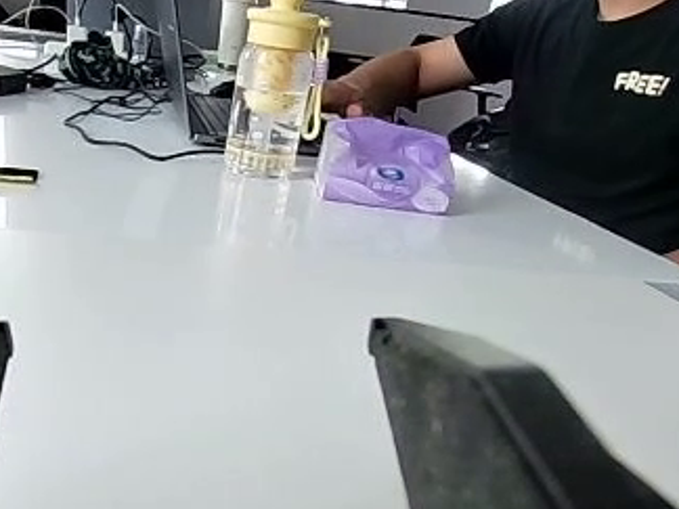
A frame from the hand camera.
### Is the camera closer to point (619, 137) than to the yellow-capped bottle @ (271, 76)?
Nope.

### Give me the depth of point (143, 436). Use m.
Maybe 0.235 m.

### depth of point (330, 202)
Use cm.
Its depth is about 61.8 cm.

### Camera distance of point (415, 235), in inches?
It's roughly 22.3 in from the lens.

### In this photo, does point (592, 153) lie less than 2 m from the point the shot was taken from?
Yep.

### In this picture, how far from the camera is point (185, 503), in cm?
Roughly 20.8 cm.

